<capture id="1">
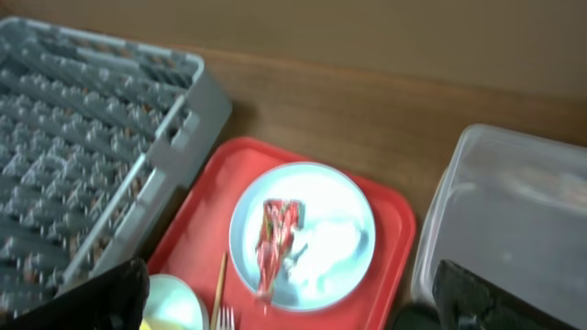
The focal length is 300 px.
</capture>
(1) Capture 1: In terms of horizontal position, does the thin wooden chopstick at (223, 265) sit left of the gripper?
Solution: yes
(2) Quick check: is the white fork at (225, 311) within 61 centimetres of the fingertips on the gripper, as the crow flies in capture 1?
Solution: yes
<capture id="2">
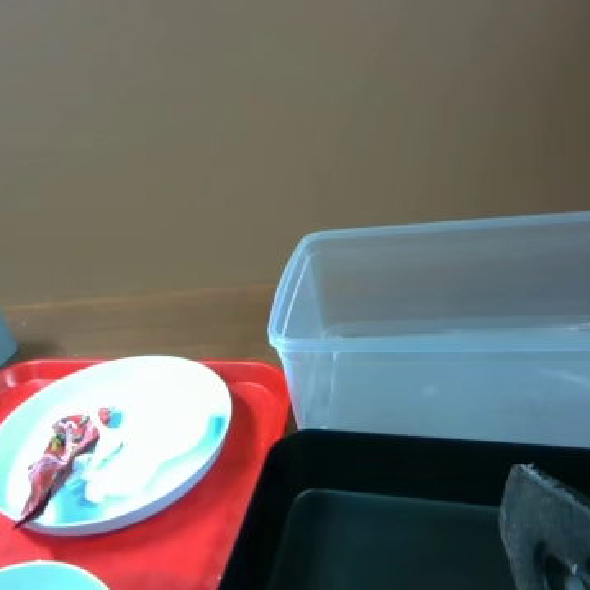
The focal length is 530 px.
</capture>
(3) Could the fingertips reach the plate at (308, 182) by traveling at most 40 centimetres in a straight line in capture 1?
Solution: yes
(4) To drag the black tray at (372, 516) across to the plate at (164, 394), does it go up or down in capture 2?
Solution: up
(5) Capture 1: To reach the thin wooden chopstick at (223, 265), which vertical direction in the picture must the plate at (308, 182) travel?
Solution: down
